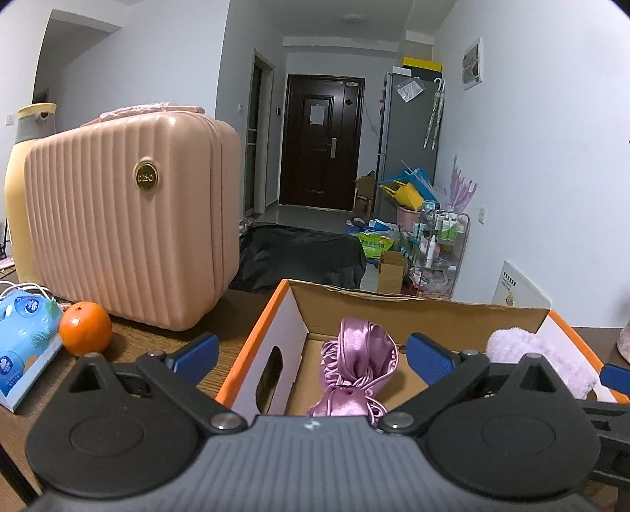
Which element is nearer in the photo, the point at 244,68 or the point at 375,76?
the point at 244,68

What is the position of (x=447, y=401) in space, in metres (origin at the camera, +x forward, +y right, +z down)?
(0.066, 0.036, 0.037)

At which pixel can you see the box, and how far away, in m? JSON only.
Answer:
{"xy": [252, 343], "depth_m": 0.201}

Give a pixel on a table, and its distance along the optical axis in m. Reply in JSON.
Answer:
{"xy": [236, 311], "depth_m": 0.372}

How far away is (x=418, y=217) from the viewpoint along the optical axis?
2.210 metres

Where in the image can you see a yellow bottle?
(21, 156)

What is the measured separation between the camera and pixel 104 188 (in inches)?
9.32

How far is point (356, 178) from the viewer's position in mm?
4465

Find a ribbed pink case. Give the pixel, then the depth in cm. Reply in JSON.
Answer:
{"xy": [130, 221], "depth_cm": 24.7}

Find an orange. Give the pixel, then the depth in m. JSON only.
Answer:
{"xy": [86, 328], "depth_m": 0.227}

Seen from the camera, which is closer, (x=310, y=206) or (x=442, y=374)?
(x=442, y=374)

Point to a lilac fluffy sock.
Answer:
(551,357)

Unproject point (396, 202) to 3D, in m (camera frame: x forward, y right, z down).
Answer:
(2.556, 0.753, -0.551)

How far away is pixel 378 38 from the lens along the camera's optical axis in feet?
10.601

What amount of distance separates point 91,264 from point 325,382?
291mm

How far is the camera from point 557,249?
2.603 feet

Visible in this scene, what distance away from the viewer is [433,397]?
0.226 ft

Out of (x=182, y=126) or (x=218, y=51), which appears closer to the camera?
(x=182, y=126)

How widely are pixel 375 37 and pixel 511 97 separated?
3166 millimetres

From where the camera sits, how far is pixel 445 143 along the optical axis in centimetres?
226.4

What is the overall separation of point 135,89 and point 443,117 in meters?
3.003

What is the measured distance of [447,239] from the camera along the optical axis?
166.1cm

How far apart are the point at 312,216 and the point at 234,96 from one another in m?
2.139
